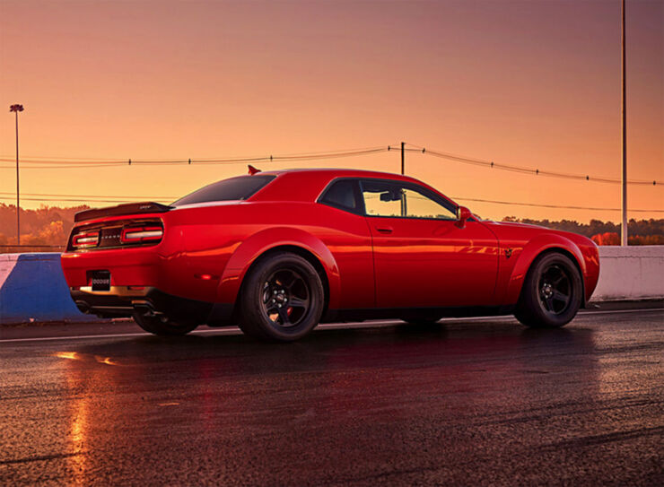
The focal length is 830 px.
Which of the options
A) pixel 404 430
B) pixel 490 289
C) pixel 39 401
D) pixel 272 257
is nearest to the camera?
pixel 404 430

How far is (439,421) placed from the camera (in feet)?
14.9

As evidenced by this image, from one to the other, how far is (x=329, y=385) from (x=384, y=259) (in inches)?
101

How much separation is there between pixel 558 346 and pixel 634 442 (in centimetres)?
382

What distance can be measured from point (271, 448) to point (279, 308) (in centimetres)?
372

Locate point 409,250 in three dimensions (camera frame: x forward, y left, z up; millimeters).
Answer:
(8227, -772, -71)

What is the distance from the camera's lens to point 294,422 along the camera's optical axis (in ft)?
14.9

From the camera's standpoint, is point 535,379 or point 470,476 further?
point 535,379

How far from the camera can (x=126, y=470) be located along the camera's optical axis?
360 centimetres

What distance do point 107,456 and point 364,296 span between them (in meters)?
4.39

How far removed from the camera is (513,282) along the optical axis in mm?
9078

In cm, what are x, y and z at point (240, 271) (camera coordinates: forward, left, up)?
(732, 81, -25)

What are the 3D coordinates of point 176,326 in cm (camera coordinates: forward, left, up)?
(877, 165, -88)

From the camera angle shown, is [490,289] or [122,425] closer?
[122,425]

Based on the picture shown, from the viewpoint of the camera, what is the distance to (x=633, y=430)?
437 cm

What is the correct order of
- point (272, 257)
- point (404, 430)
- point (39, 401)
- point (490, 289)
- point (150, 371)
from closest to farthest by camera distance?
point (404, 430), point (39, 401), point (150, 371), point (272, 257), point (490, 289)

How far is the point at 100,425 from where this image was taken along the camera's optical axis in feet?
14.6

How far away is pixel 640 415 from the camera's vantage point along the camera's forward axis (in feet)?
15.6

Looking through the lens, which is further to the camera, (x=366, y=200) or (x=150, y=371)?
(x=366, y=200)

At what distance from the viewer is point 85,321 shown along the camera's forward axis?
1097cm

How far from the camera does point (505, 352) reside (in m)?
7.46

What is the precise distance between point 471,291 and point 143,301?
3461 millimetres

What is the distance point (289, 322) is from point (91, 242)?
201 centimetres
